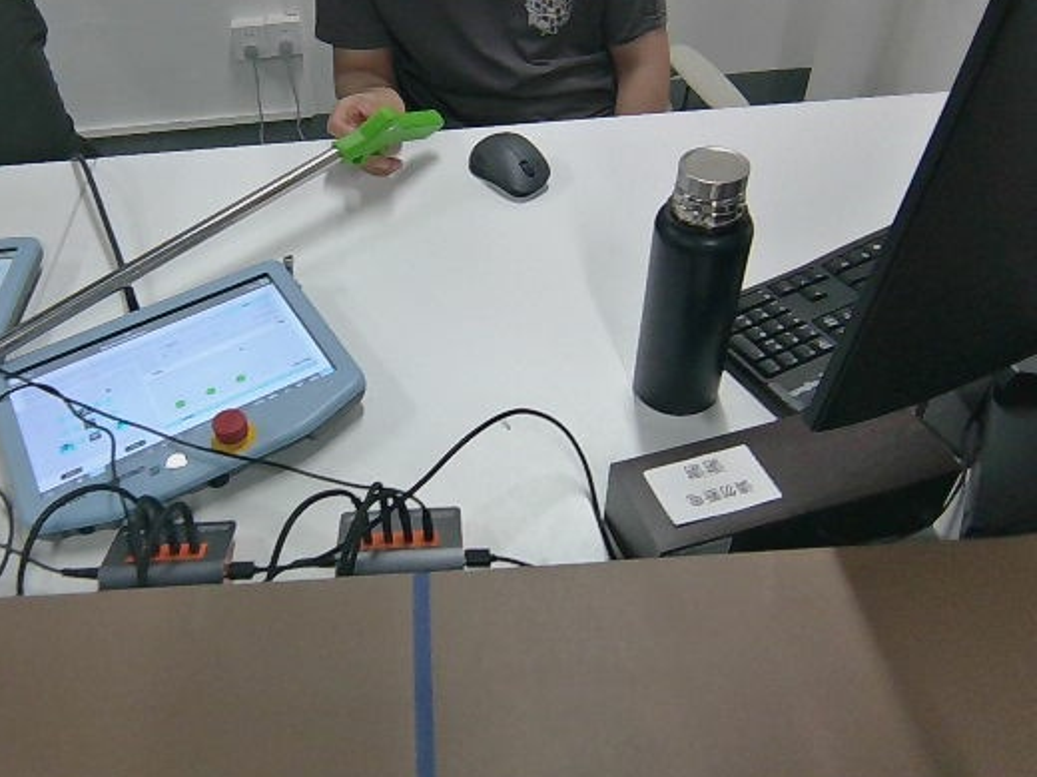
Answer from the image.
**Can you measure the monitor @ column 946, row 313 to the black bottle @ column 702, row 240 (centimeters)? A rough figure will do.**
approx. 17 cm

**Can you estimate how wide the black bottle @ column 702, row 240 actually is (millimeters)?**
approx. 68 mm

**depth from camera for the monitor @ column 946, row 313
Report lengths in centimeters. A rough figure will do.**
approx. 52 cm

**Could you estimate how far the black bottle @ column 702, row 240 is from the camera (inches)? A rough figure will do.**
approx. 26 in

